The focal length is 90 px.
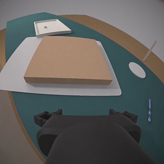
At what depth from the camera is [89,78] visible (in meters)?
0.207

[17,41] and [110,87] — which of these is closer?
[110,87]

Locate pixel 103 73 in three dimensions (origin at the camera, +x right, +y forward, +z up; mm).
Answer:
(56, 226, 22)

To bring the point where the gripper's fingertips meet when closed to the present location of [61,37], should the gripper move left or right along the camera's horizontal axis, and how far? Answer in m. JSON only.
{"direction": "left", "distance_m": 0.091}

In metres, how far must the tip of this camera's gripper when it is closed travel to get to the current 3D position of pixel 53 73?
0.116

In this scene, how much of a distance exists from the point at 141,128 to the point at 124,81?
6.25 inches

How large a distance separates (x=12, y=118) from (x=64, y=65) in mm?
847

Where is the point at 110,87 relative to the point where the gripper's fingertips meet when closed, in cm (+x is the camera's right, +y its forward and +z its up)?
(7.1, 8.5, 4.0)

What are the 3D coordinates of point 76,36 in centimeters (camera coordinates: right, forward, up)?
(-2.5, 40.0, 23.1)

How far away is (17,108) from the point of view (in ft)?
0.503

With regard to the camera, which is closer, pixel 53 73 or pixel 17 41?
pixel 53 73

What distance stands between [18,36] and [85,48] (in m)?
0.395

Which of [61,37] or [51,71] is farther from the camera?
[61,37]

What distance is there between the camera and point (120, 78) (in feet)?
0.877

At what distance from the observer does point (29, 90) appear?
0.184m

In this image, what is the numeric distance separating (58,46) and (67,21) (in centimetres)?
47.1

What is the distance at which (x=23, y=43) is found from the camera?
0.302m

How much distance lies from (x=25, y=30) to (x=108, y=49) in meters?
0.516

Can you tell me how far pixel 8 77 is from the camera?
190 mm

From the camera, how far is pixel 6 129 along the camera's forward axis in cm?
39.0

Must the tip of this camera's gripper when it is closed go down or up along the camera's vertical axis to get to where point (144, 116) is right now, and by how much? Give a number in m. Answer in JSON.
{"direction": "down", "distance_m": 0.045}

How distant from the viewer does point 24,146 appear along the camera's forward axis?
46.6 centimetres

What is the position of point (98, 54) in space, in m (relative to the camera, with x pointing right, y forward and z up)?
(0.054, 0.279, 0.093)

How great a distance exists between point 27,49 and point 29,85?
0.594 feet

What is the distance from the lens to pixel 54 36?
1.039 feet
